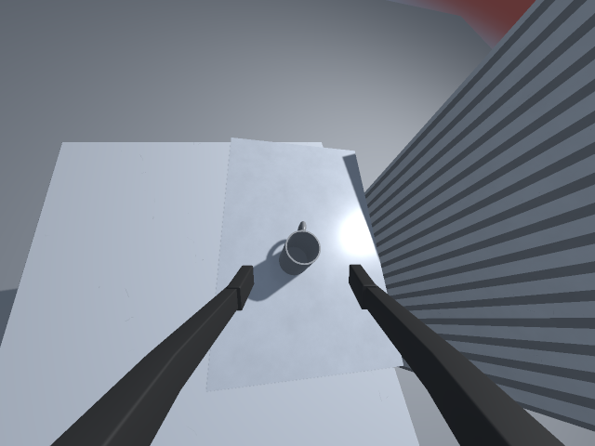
Can you tell me whether the spot at <33, 214> or the mug at pixel <299, 251> is closer to the camera?
A: the mug at pixel <299, 251>
B: the spot at <33, 214>
Answer: A
Can you tell me whether the spot at <575, 236> or the spot at <11, 419> is closer to the camera?
A: the spot at <11, 419>
B: the spot at <575, 236>
Answer: A
Can you tell me whether the spot at <64, 425> or the spot at <330, 118> is closer to the camera?
A: the spot at <64, 425>
B: the spot at <330, 118>
Answer: A
Is distance camera to the spot at <552, 221> smaller than 29 centimetres?
A: Yes
B: No
Answer: B
